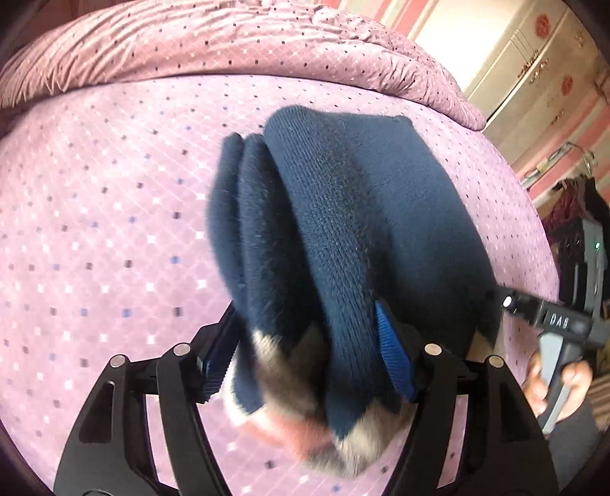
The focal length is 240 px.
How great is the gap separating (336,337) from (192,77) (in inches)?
20.09

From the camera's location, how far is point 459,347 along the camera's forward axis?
0.479 ft

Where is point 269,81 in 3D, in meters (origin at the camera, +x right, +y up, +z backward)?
(-0.071, 0.333, -0.394)

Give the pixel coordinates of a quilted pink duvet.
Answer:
[190, 41]

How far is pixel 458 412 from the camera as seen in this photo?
19.2cm

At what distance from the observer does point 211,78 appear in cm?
35.6

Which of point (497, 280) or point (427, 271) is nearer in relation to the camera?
point (427, 271)

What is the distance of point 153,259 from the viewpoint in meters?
0.19

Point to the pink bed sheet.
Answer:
[95, 228]

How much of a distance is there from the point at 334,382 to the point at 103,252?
24.0cm

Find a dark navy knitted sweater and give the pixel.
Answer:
(343, 213)

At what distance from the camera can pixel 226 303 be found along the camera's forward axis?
0.20 m

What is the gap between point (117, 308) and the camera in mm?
159

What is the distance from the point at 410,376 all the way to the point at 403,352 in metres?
0.01

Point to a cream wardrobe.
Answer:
(534,76)

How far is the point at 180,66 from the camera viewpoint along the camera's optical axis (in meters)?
0.32

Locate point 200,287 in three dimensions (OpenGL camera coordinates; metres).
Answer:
(-0.093, -0.038, -0.195)

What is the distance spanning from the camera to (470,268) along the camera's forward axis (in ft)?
0.58

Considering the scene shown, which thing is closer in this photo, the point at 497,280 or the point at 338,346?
the point at 338,346

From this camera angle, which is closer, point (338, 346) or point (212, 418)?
point (338, 346)

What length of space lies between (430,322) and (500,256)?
378mm
